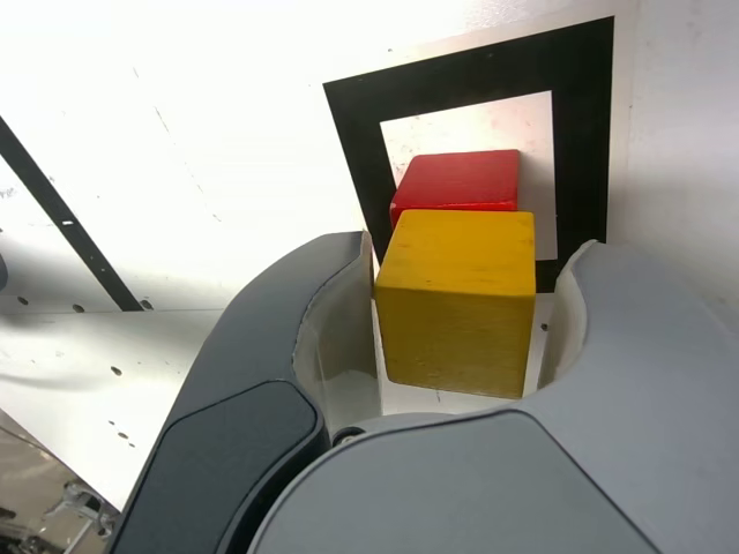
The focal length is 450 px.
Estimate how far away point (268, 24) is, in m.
0.16
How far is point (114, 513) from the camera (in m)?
2.80
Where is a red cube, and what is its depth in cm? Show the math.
Position in the image: (461, 180)
Edges: (396, 191), (519, 176)
Size in pixels = sqrt((519 - 396)**2 + (191 - 176)**2) = 124 px
Physical size ~ 4.1 cm
Distance = focal length * physical size / size in pixels = 450 * 4.1 / 124 = 14.9 cm
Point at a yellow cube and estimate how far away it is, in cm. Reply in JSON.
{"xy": [456, 299], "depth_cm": 11.1}
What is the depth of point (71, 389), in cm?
39.9
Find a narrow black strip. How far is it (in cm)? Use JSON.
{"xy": [58, 207], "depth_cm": 25.1}
